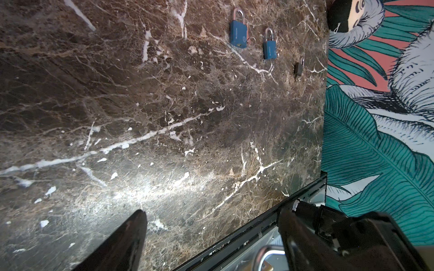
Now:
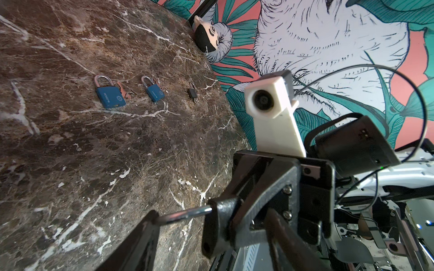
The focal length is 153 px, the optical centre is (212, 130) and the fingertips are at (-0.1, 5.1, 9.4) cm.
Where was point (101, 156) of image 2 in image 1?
[211, 83]
